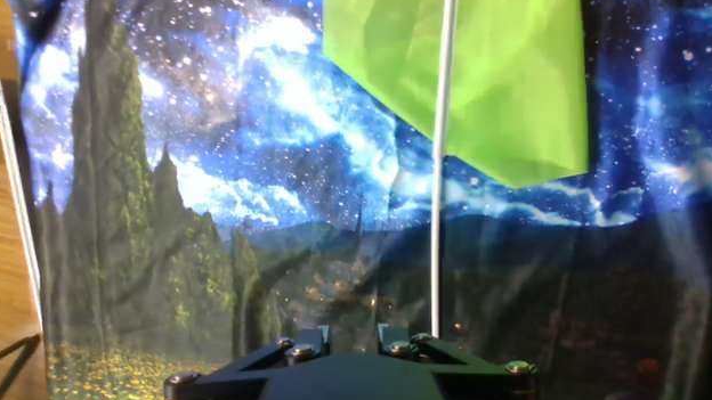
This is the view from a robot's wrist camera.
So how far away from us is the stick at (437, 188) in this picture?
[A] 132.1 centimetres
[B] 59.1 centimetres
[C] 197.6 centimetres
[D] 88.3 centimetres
B

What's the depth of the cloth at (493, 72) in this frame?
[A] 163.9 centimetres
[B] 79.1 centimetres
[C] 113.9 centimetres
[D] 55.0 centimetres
D

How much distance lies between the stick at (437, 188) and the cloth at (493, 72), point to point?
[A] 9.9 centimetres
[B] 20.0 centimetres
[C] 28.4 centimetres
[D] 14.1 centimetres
D

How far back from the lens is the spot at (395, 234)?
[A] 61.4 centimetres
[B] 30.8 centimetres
A

